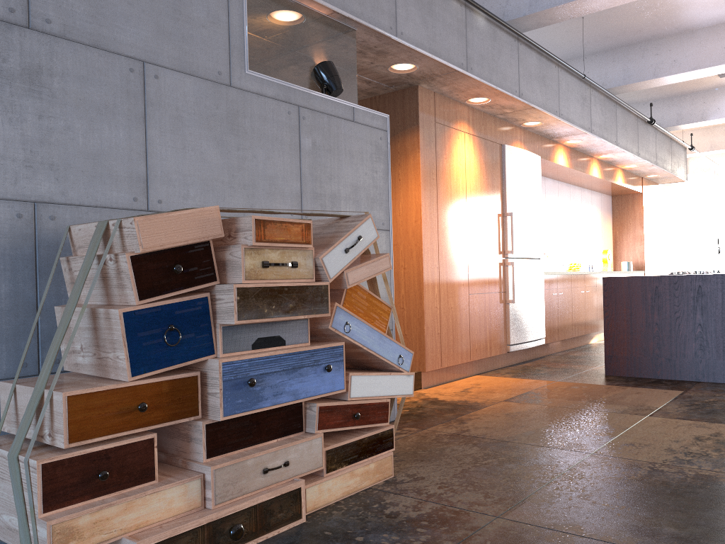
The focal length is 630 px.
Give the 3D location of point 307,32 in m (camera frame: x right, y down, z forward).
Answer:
(-0.51, -1.58, 3.93)

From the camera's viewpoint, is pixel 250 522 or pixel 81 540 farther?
pixel 250 522

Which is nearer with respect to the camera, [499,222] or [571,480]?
[571,480]

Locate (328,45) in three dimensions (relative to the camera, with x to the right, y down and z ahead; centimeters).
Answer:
(-39, -156, 409)

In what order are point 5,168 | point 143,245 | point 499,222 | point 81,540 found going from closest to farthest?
point 81,540
point 143,245
point 5,168
point 499,222

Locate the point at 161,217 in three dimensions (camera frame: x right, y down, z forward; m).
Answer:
(-0.79, -0.24, 2.17)

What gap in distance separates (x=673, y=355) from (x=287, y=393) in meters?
4.39

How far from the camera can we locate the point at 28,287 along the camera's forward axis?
2.50 m

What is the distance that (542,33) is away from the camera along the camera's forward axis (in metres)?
7.70

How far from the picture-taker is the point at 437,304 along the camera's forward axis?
5758 mm

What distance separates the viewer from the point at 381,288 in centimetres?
431

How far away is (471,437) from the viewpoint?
3.86 m

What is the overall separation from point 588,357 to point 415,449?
4.51 meters

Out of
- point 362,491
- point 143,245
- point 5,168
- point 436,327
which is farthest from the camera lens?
point 436,327

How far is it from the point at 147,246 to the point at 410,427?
2.50 m

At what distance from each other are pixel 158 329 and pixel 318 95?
2.15 meters

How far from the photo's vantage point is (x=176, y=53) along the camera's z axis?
305 centimetres

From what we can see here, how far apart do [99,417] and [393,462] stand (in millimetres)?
1527

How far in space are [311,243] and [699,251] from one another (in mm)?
18170

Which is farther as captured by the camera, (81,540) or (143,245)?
(143,245)

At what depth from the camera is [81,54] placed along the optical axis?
2682mm

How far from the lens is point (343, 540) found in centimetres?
237

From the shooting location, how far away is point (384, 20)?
14.4 feet
